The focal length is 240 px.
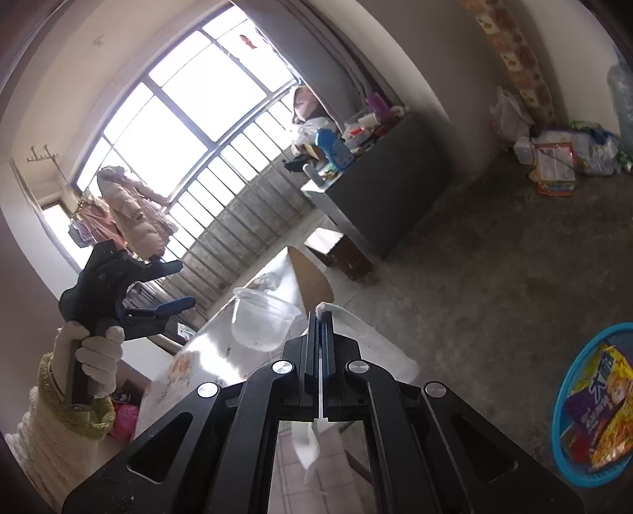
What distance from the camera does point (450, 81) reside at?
2.398ft

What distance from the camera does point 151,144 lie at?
1.727m

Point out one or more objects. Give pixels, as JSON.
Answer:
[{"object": "barred window", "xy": [190, 131]}, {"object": "cup", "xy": [263, 320]}, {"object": "white paper tissue", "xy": [311, 447]}, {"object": "blue basket", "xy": [562, 395]}]

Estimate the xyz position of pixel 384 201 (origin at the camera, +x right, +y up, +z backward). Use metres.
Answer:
(0.247, 0.238, -0.955)

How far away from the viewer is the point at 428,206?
1041 mm

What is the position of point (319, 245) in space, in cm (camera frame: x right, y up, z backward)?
(-2.5, 6.7, -111.3)

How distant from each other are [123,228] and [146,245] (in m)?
0.245

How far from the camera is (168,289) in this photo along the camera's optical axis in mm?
2231

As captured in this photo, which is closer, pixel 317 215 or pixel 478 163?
pixel 478 163

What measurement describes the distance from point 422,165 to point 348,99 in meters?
0.529

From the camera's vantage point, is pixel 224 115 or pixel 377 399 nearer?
pixel 377 399

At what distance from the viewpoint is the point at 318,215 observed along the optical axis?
1994 millimetres

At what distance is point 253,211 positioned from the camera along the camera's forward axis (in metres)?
2.194

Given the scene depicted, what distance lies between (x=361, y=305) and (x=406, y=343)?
0.285 metres

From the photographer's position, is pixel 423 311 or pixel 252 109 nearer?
pixel 423 311

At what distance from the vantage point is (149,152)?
1751 millimetres

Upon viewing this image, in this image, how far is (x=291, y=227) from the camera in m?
2.273

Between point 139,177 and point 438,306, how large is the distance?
265.2 centimetres
